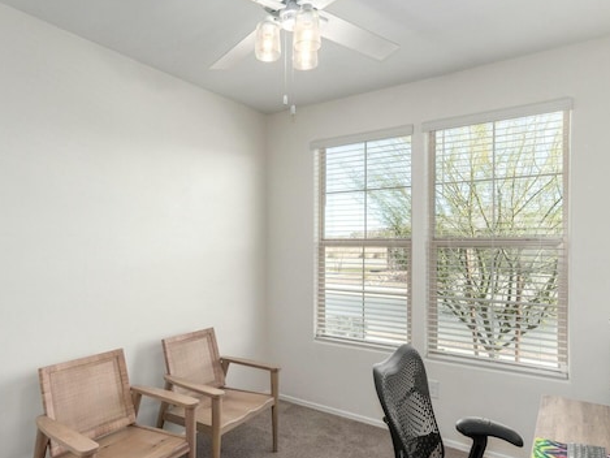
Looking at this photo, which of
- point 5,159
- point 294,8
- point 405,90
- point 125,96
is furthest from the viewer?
point 405,90

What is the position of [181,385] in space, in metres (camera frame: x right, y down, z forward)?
(-0.77, 0.98, 2.48)

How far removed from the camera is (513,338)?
2.84 m

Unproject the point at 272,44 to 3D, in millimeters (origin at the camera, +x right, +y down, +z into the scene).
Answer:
(-136, -740, 1684)

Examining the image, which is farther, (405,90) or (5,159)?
(405,90)

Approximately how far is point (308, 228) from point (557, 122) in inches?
75.7

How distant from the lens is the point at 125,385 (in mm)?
2332

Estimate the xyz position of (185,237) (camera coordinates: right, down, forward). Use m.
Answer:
(-0.91, 0.07, 3.05)

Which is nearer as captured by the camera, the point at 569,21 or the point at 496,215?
the point at 569,21

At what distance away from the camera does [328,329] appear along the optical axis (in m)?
3.60

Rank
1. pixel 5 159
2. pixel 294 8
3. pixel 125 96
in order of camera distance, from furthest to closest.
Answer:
1. pixel 125 96
2. pixel 5 159
3. pixel 294 8

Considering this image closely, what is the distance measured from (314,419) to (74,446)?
2.08 meters

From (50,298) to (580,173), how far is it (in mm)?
3185

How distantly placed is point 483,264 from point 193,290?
83.0 inches

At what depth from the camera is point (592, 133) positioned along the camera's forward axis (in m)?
2.61

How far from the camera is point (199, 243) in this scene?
3.17m

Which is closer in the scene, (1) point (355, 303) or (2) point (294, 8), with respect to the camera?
(2) point (294, 8)

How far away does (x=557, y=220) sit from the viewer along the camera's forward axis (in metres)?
2.74

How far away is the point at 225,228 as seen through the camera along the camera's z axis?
3.43 meters

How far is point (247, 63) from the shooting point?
2.79 meters

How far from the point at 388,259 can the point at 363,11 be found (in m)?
1.83

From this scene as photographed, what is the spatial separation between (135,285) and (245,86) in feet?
5.62

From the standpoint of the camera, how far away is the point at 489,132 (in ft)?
9.69
